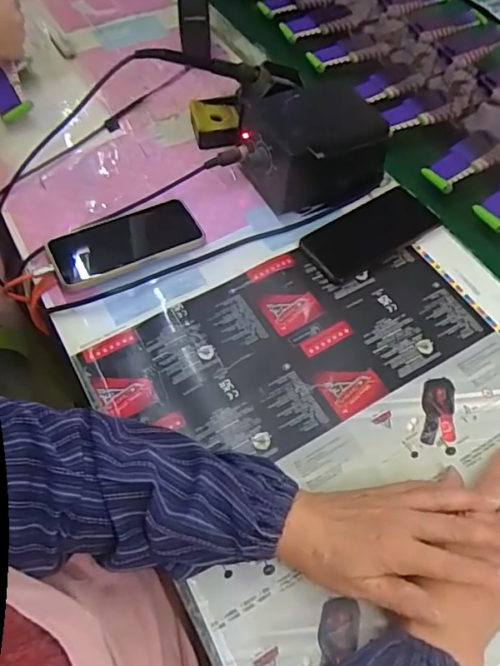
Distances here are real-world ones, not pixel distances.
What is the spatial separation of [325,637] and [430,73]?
710mm

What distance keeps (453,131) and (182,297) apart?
1.386 ft

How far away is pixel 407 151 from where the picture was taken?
64.7 centimetres

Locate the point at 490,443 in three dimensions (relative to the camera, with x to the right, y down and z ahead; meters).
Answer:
(0.219, 0.100, 0.477)

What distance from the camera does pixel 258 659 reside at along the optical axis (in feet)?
1.288

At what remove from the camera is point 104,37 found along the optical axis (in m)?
0.782

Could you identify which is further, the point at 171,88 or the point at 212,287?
the point at 171,88

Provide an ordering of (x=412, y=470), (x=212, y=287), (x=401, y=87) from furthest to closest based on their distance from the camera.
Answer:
(x=401, y=87) → (x=212, y=287) → (x=412, y=470)

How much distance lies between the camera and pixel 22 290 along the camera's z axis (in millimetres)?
591

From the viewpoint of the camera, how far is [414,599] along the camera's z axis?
0.365m

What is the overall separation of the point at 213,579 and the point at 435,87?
67.6cm

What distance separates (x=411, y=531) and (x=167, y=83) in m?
0.660

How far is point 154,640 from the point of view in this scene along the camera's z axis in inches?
16.47

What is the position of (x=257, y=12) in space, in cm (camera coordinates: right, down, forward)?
(1.3, -51.2, 83.5)

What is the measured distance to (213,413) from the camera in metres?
0.492

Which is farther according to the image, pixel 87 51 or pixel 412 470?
pixel 87 51

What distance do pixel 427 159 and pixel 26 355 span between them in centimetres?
73.6

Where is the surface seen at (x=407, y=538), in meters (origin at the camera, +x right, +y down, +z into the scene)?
(0.114, 0.149, 0.380)

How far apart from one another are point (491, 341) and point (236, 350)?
0.258 m

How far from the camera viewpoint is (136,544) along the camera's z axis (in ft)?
1.296

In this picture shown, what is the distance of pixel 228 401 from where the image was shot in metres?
0.498

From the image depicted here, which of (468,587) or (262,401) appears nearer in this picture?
(468,587)

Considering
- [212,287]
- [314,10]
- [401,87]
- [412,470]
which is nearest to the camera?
[412,470]
